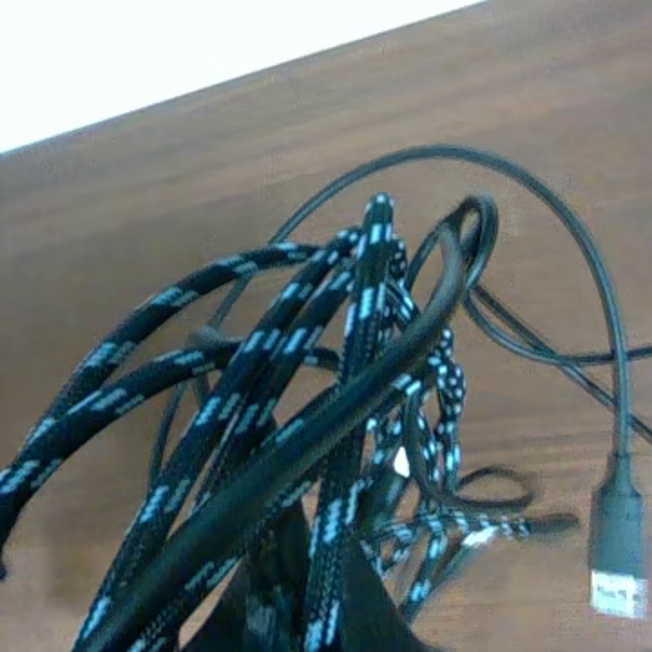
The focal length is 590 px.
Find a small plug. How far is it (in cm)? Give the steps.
Position in the image: (618, 542)
Edges: (617, 453), (617, 614)
Apparent size = 614 - 453 = 161 px
True size: about 8.7 cm
Distance = focal length * true size / apparent size = 590 * 8.7 / 161 = 31.9 cm
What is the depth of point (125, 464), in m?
0.44
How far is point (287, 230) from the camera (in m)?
0.49
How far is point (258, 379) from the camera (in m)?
0.10
